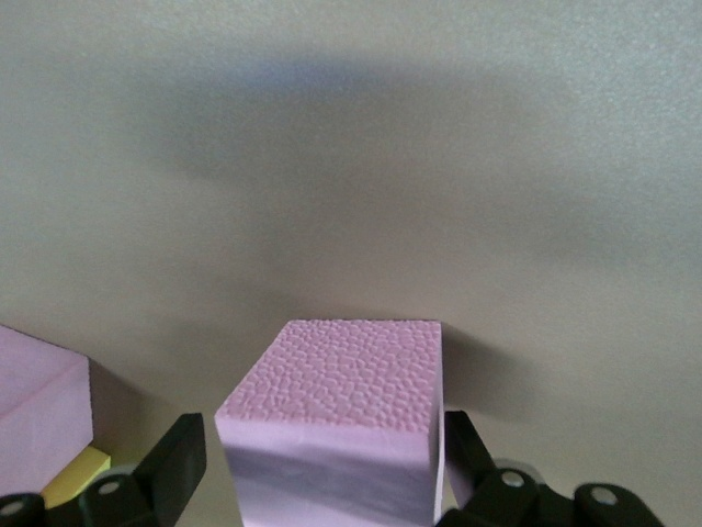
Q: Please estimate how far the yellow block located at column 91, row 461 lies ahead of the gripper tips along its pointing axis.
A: The yellow block located at column 91, row 461 is 6.4 centimeters ahead.
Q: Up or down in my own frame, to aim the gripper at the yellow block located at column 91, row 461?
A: In the gripper's own frame, pointing straight at the yellow block located at column 91, row 461 requires the gripper to move down.
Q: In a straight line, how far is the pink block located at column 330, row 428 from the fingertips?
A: That's about 5.6 centimeters.
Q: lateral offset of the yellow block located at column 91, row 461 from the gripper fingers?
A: Roughly 13.4 centimeters left for the yellow block located at column 91, row 461.
